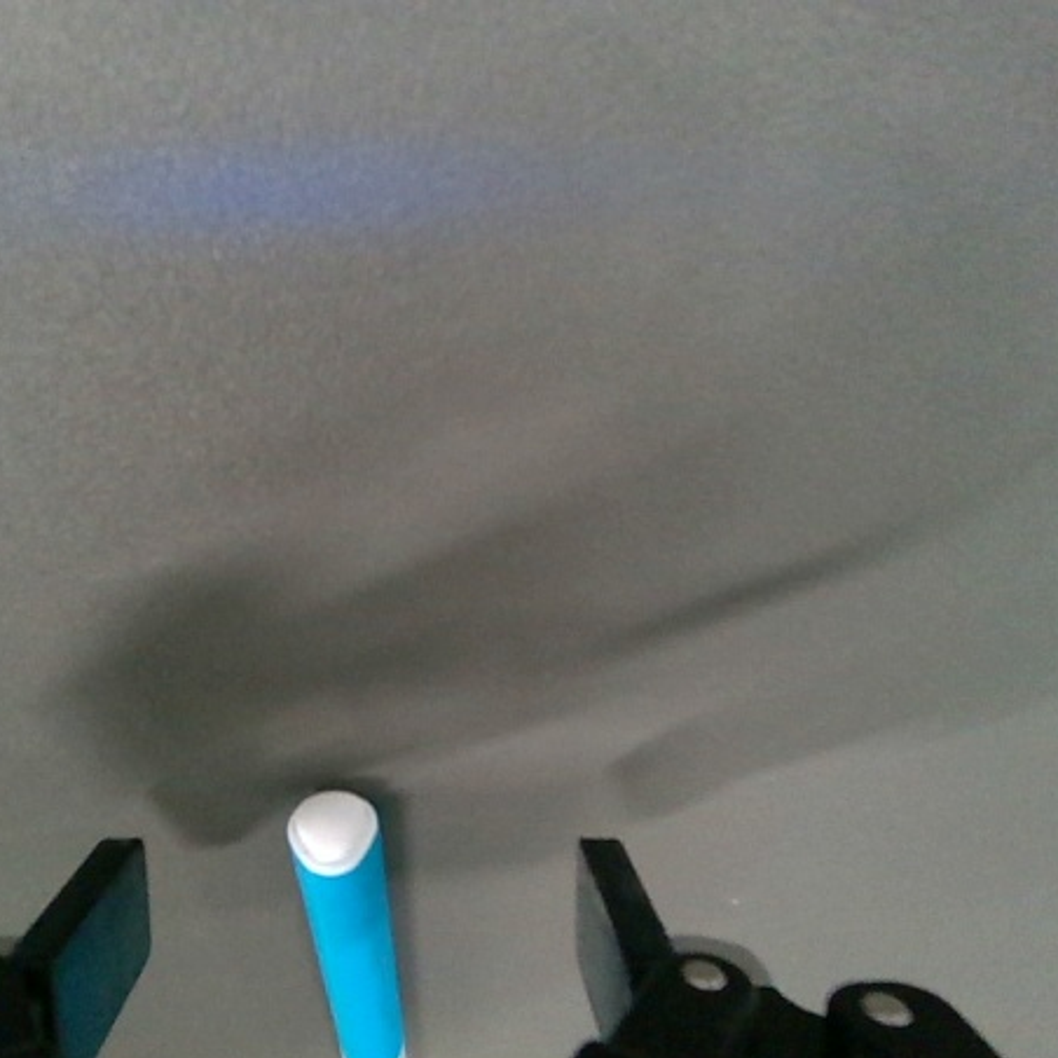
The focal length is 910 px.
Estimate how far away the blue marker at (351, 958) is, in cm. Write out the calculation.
Actual size ≈ 1.5 cm
Edge pixels: (320, 966), (395, 949)
Apparent size = sqrt((395 - 320)^2 + (966 - 949)^2) = 77 px
Distance = focal length * actual size / apparent size = 910 * 1.5 / 77 = 17.7 cm
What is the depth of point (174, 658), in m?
0.130
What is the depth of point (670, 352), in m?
0.104
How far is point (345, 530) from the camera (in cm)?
11.7
